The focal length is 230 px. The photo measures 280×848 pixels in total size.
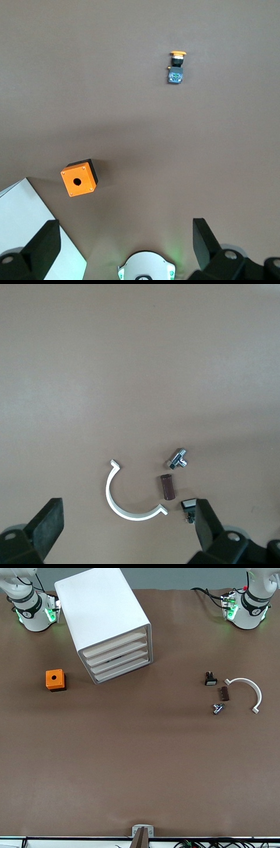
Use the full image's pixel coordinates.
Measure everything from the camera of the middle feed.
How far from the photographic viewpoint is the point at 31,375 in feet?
1.841

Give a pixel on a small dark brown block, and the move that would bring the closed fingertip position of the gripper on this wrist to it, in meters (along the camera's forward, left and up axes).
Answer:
[167,487], offset (0.409, -0.078, -0.097)

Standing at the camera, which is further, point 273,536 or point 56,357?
point 273,536

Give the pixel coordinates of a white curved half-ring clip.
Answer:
(115, 507)

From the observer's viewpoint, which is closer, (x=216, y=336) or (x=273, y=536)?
(x=216, y=336)

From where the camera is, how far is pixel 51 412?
570mm

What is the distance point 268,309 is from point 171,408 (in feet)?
1.184

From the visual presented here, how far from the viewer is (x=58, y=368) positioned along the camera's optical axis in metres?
0.563

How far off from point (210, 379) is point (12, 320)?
511mm

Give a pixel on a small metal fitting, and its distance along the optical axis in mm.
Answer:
[178, 459], 574 mm

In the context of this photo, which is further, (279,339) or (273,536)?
(273,536)

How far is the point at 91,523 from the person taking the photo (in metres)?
0.595

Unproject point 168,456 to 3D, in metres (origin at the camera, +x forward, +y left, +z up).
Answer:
(0.593, -0.075, -0.087)

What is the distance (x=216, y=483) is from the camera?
1.983ft

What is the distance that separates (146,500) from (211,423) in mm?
267

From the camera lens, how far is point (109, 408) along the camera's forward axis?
0.576 m

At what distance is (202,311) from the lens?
1.872 ft

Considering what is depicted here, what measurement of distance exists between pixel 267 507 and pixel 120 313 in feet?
2.134

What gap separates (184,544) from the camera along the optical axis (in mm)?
612

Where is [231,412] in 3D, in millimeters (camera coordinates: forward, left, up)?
(593, -241, 32)
